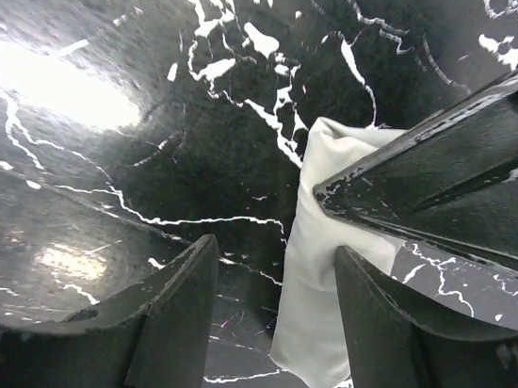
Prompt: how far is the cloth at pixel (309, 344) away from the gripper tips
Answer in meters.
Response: Roughly 0.049 m.

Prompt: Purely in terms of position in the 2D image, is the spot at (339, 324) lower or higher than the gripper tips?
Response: Lower.

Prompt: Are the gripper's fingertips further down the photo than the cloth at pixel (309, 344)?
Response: No.

